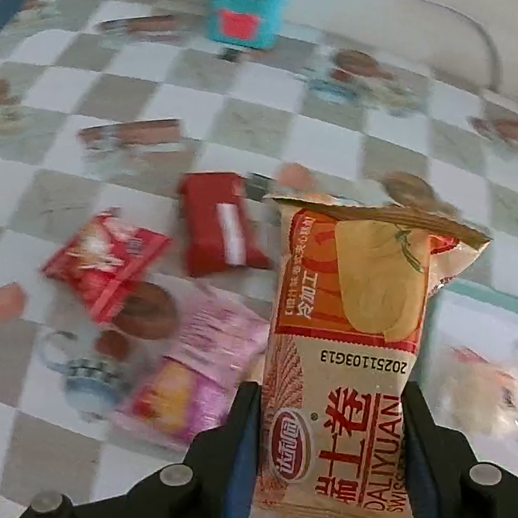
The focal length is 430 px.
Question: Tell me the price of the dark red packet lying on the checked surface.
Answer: Can't tell from the photo

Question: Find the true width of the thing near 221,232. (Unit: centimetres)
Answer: 4.8

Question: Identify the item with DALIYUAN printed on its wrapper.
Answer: A packaged Swiss roll

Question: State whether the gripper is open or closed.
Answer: Closed around a packet

